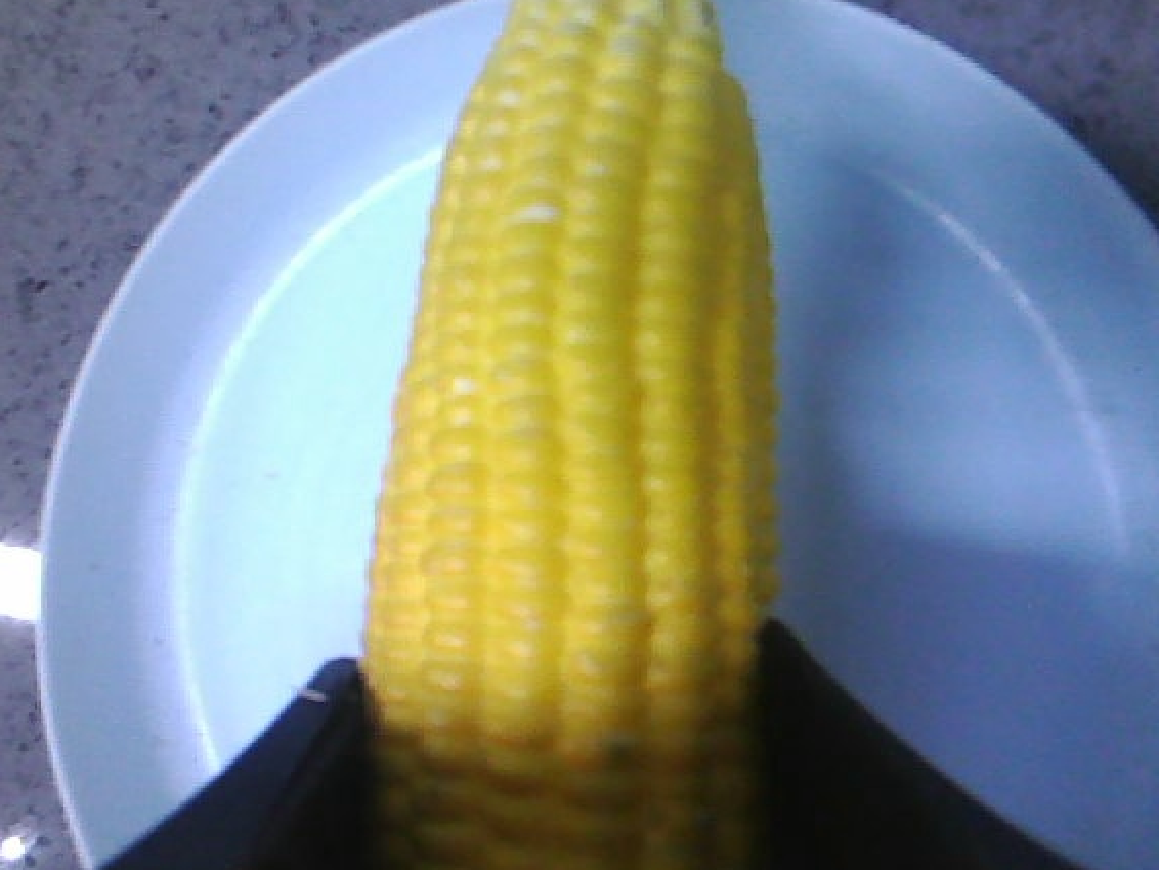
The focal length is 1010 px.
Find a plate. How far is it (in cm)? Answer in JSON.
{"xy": [996, 334], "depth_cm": 14.5}
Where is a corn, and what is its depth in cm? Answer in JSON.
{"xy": [574, 580], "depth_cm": 10.3}
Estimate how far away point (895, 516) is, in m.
0.150
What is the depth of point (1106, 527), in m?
0.140
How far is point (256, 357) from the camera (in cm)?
18.4
